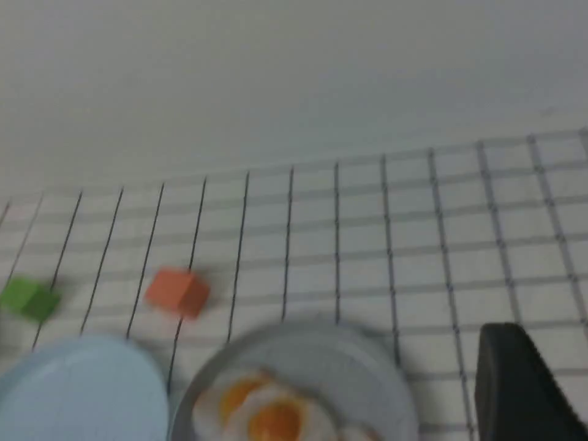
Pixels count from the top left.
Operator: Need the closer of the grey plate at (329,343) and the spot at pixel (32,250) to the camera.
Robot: The grey plate at (329,343) is closer to the camera.
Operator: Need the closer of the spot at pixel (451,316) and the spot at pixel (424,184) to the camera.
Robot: The spot at pixel (451,316) is closer to the camera.
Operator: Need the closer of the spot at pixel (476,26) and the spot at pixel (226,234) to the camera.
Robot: The spot at pixel (476,26) is closer to the camera.
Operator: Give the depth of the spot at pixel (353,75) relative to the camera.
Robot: It's about 50.2cm away.
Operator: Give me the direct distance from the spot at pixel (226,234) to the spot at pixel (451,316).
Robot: It's about 23.1cm.
